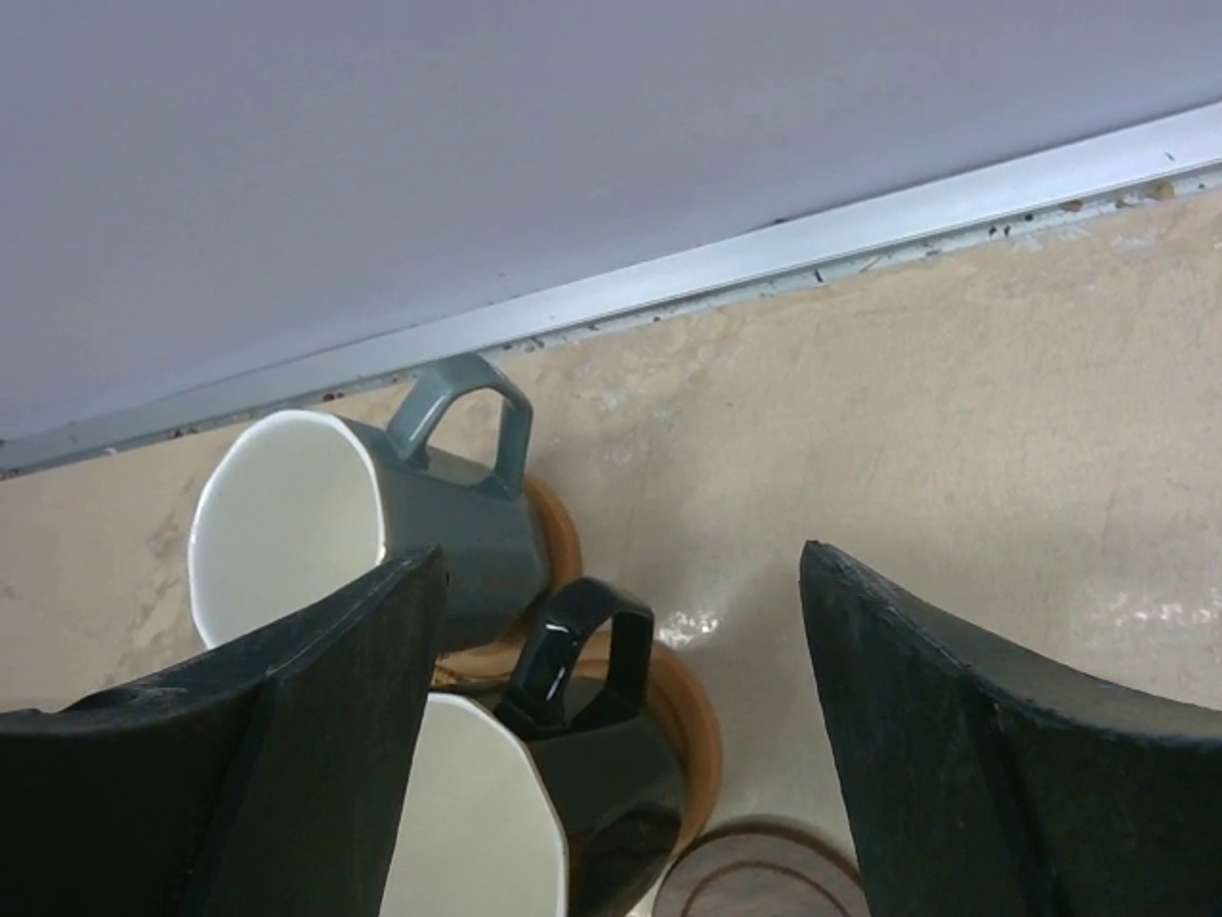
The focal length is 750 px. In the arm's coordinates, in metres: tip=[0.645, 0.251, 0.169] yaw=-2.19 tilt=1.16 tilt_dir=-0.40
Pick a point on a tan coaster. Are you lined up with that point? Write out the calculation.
Tan coaster: at (766, 868)
Going straight down, the gripper lands at: (799, 600)
Offset right in the image ≈ -0.015 m
Offset up in the image ≈ -0.091 m
Image right, in the arm's axes = (cos(yaw), sin(yaw)) = (cos(-2.19), sin(-2.19)) = (-0.580, -0.814)
Image up, in the arm's axes = (-sin(yaw), cos(yaw)) = (0.814, -0.580)
Move = offset right × image right + offset up × image up = -0.015 × (-0.580, -0.814) + (-0.091) × (0.814, -0.580) = (-0.065, 0.065) m
Target = tip + move = (0.645, 0.251) + (-0.065, 0.065) = (0.580, 0.316) m
Length of the move = √((-0.065)² + 0.065²) = 0.092 m
Lined up (within 0.02 m)? 0.092 ≥ 0.02, so no
